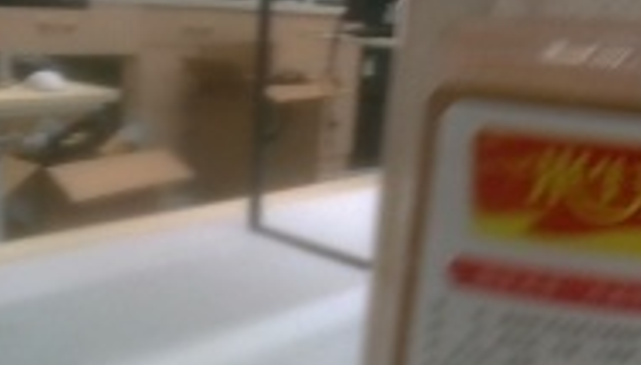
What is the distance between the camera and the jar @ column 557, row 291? I'd estimate 14.0 cm.
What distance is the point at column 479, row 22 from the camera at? The point at column 479, row 22 sits about 13.8 cm away.
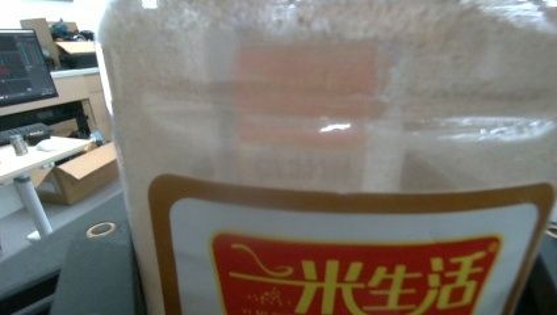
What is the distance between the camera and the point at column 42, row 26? I'd estimate 221.5 cm.
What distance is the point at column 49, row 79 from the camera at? The point at column 49, row 79 sits about 141.3 cm away.
